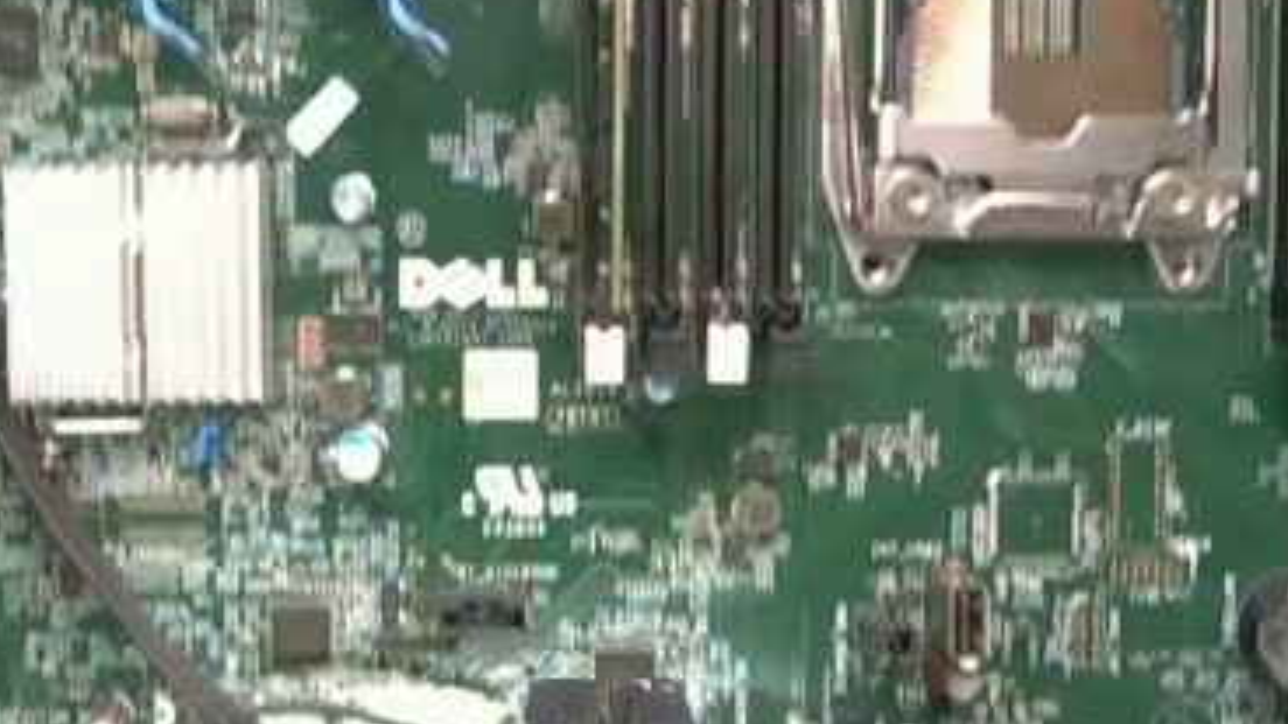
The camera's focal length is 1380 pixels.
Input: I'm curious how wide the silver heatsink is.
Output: 4.5 cm
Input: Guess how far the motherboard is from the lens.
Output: 24.2 cm
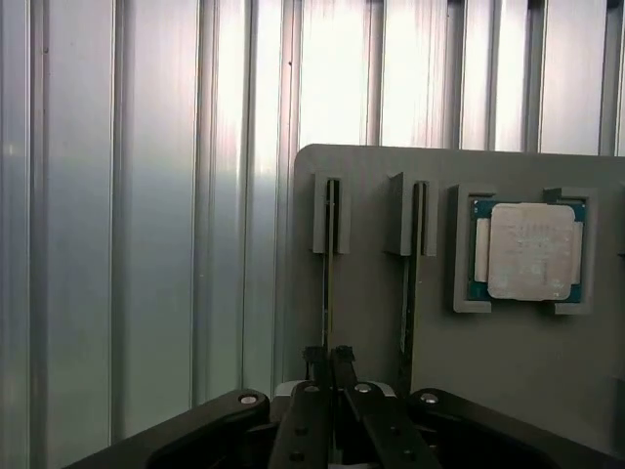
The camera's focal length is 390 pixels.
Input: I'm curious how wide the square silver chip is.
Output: 3.8 cm
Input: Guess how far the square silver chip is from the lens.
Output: 17.0 cm
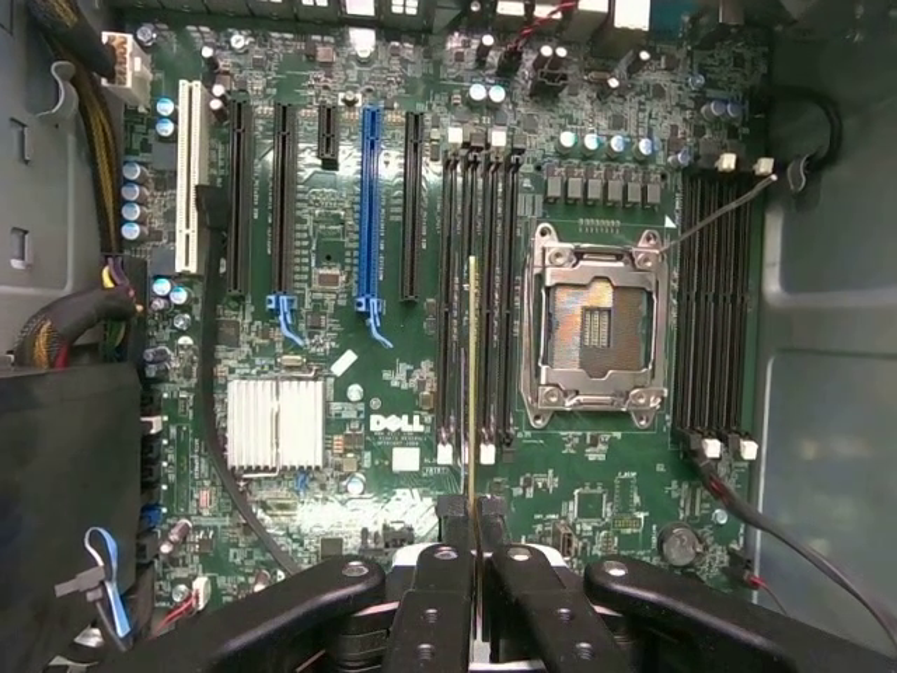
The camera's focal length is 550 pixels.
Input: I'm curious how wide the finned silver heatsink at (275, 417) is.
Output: 4.4 cm
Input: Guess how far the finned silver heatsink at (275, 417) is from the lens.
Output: 26.1 cm
